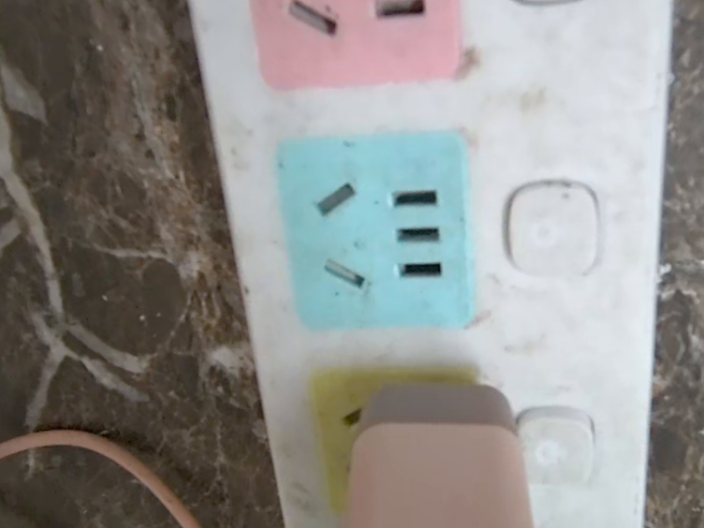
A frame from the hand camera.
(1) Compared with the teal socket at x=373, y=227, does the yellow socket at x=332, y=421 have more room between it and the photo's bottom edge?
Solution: no
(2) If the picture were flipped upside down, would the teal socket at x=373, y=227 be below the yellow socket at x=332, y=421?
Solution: yes
